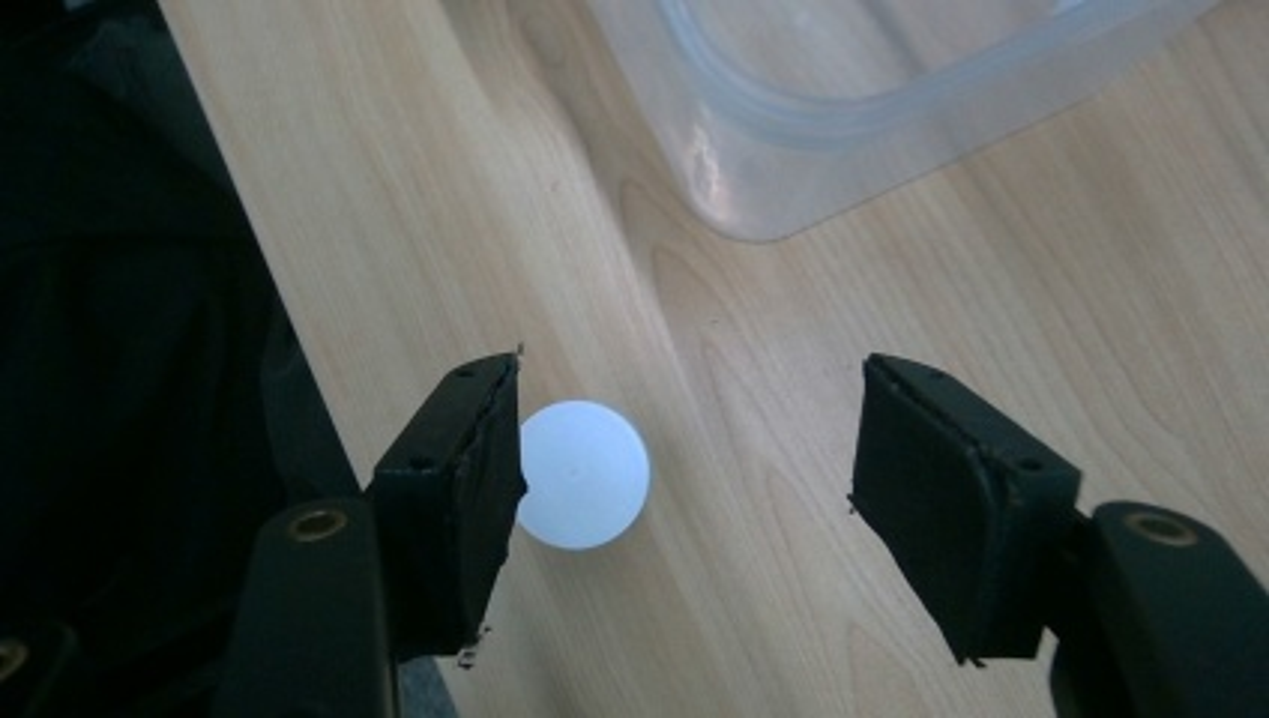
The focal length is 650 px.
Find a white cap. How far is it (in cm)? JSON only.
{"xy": [582, 477], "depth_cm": 17.6}
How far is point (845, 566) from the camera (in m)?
0.22
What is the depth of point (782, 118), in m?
0.14
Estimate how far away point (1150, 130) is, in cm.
23.7
